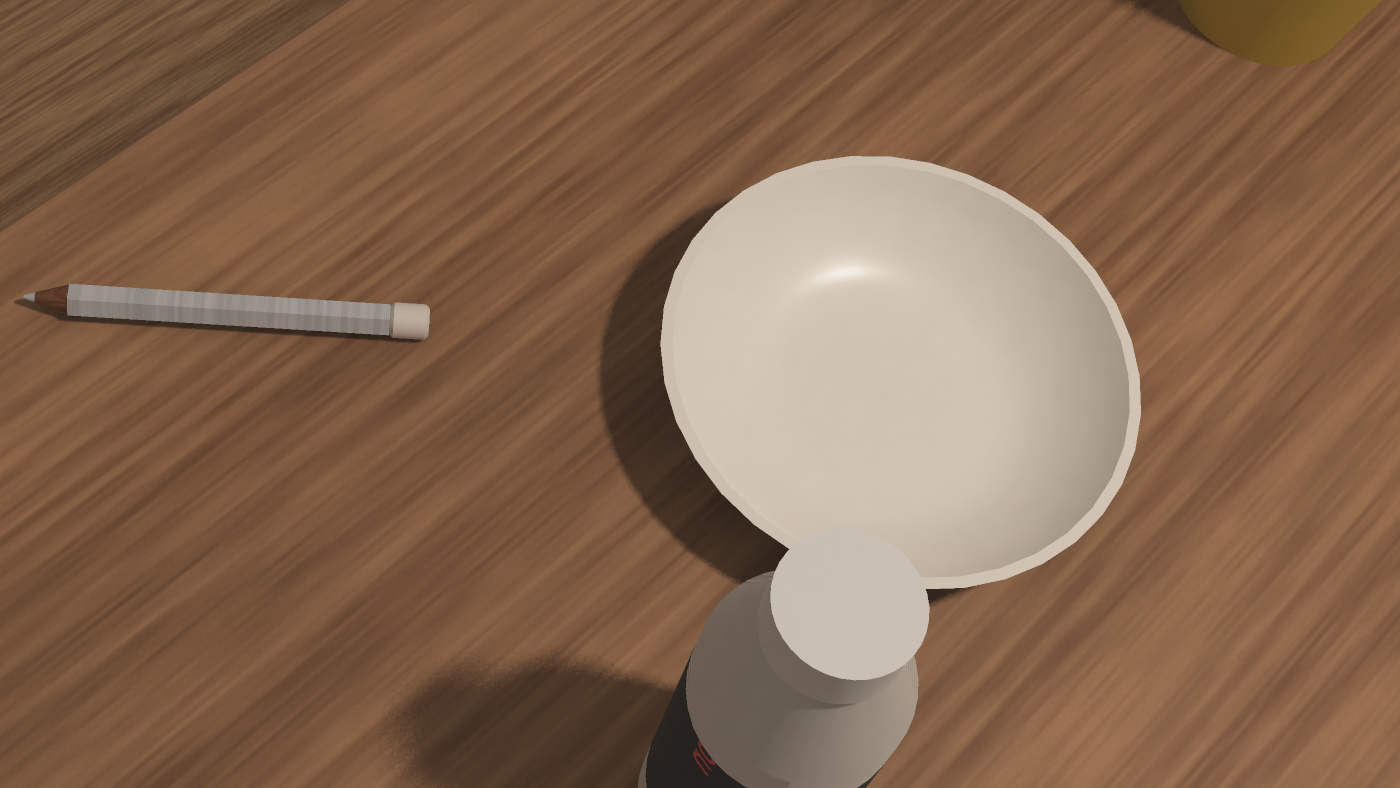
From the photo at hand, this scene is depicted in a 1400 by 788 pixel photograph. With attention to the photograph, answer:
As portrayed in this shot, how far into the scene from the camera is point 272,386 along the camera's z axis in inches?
20.12

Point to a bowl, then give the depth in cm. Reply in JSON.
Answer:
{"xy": [902, 367], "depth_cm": 53.9}

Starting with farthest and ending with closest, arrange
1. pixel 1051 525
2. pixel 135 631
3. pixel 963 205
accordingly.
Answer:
1. pixel 963 205
2. pixel 1051 525
3. pixel 135 631

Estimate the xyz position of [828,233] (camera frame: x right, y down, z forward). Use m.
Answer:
(0.035, -0.043, 0.546)

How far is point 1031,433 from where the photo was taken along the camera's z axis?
53.3 cm

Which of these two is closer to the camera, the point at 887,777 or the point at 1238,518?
the point at 887,777

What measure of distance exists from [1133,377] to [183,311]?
24.2 centimetres

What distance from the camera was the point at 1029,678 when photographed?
0.51 metres

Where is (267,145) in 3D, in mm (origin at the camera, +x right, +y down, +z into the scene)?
(-116, -67, 544)

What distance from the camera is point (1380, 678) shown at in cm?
52.4

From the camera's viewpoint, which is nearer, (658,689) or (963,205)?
(658,689)

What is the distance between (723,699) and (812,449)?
139 mm

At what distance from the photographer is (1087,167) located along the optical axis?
23.07 inches

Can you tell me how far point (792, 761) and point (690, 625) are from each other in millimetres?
110

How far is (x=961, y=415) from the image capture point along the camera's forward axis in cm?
53.5

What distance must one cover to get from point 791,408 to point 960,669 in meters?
0.08

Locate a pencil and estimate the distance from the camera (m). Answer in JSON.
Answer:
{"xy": [237, 310], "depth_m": 0.510}

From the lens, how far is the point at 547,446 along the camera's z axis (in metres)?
0.52

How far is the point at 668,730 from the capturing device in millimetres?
433
